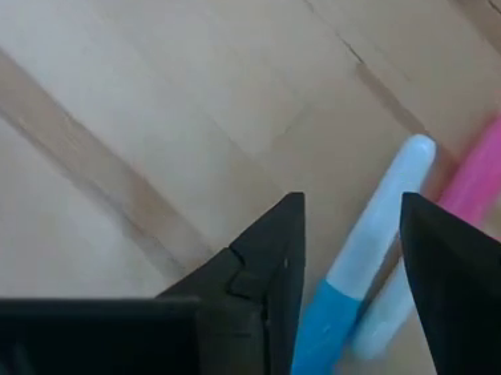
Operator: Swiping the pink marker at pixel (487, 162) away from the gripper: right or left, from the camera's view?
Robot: right
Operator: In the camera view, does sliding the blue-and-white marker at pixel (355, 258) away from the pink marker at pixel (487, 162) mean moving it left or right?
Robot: left
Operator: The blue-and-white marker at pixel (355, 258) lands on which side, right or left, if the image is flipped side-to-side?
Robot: left
